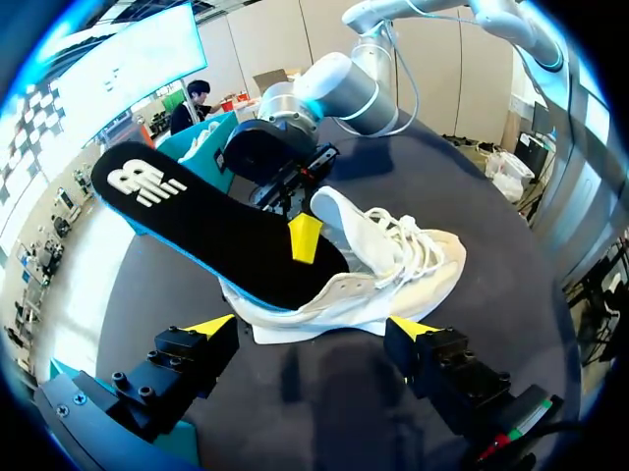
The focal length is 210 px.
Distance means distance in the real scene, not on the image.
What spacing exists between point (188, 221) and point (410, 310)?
0.216 metres

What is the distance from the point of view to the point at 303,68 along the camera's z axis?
157.6 cm

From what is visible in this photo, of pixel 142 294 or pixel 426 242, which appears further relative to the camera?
pixel 142 294

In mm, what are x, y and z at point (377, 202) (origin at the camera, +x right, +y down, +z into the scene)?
(118, -68, 357)

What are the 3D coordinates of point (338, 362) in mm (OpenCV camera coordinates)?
(30, 138, 205)

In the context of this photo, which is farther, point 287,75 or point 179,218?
point 287,75

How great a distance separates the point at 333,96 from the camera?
275mm

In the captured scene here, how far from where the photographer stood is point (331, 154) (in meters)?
0.197

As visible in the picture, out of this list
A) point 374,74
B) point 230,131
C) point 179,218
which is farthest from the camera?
point 230,131

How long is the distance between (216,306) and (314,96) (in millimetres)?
362

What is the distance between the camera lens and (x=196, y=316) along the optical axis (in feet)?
0.874

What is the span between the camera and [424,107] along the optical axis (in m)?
1.674

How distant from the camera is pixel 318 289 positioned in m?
0.180

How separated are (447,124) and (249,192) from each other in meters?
2.526

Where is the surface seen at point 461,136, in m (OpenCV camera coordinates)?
(1.863, -1.298, 1.858)

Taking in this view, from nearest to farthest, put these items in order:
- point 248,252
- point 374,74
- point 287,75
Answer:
1. point 248,252
2. point 374,74
3. point 287,75

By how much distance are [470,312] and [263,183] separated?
1.032ft

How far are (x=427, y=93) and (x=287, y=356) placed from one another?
2489mm

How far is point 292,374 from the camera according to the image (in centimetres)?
20.3

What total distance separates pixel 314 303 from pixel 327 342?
0.095 m

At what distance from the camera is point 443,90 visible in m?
1.469

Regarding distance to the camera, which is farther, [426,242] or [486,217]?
[486,217]

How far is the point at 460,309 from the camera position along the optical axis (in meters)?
0.211
